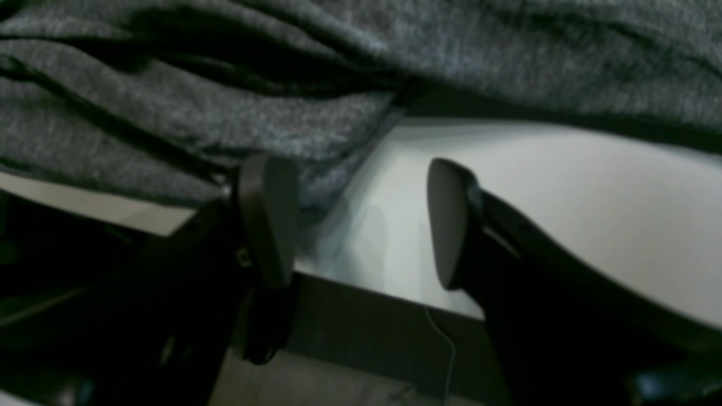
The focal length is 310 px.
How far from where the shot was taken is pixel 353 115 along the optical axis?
129mm

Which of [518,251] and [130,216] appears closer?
[518,251]

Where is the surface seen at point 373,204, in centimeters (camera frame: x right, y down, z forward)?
(0.6, 0.0, 14.4)

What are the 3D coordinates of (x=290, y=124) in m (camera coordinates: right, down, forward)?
(-0.030, -0.033, 0.130)

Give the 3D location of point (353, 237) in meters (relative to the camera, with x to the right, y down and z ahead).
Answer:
(-0.003, 0.016, 0.144)

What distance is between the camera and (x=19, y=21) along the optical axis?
4.97 inches

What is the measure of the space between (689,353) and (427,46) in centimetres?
10.9

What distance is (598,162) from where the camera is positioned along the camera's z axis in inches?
5.66

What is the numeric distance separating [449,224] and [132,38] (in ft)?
0.484

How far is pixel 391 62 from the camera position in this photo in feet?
0.374

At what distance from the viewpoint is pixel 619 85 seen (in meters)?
0.129

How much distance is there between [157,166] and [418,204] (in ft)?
0.396

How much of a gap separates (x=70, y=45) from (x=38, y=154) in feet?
0.172

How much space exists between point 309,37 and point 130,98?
3.17 inches

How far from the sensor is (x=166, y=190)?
142 millimetres

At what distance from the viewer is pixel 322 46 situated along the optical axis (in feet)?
0.378

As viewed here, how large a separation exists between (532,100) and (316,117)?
0.301ft

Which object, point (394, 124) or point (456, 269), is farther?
point (394, 124)

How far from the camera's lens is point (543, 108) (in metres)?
0.139

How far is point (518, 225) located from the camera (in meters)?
0.073

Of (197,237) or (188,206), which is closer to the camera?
(197,237)
